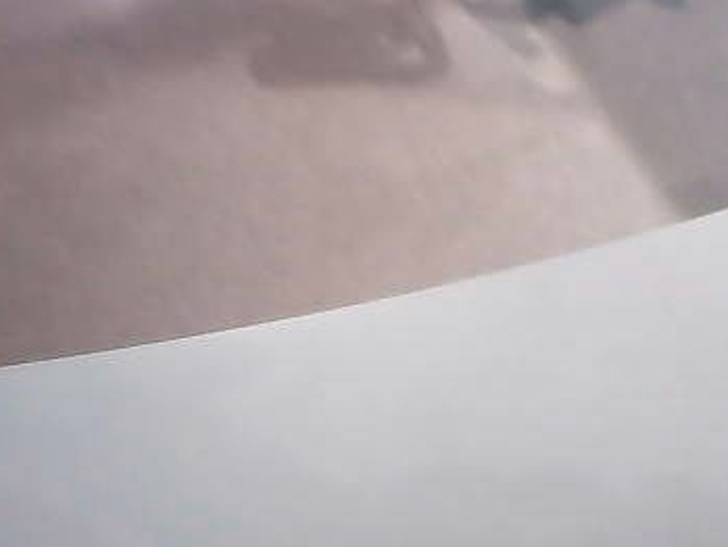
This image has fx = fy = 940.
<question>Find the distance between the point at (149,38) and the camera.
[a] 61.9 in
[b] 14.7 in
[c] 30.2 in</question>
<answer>a</answer>
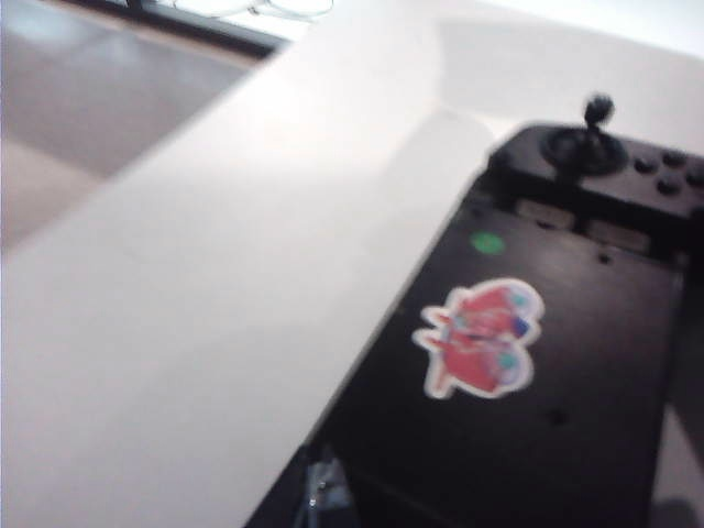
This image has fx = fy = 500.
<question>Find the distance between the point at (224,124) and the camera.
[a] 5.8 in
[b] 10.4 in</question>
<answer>b</answer>
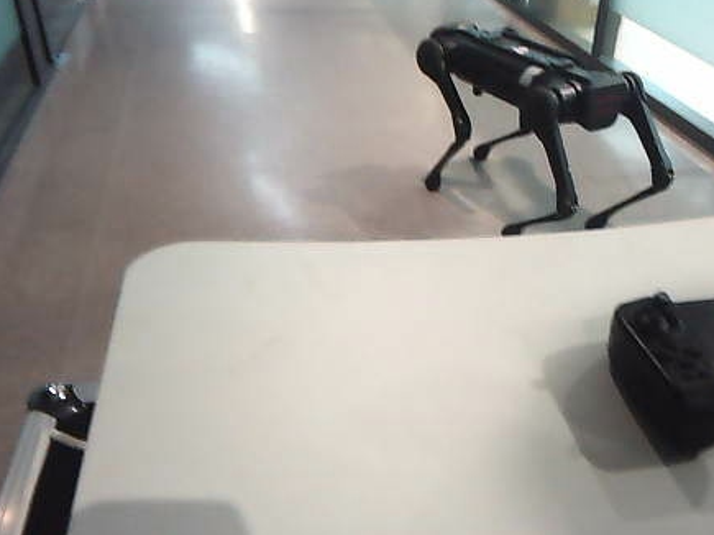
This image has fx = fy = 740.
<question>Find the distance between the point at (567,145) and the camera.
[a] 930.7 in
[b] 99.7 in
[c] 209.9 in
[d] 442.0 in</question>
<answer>b</answer>
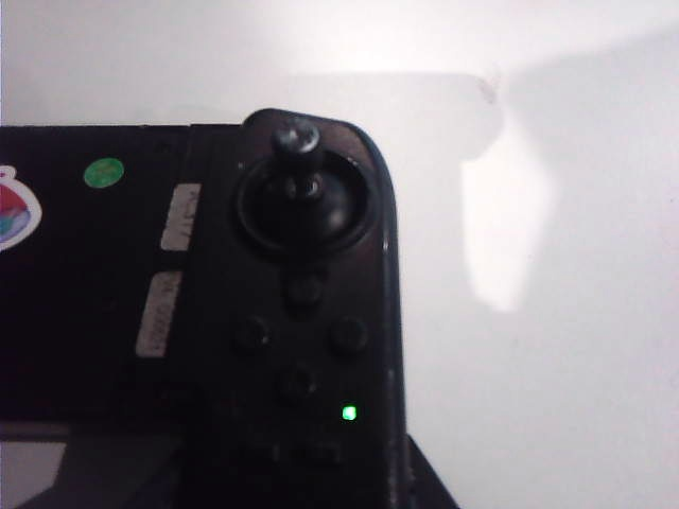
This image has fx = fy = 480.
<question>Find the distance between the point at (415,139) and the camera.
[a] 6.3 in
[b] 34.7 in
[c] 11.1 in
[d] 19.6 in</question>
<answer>a</answer>
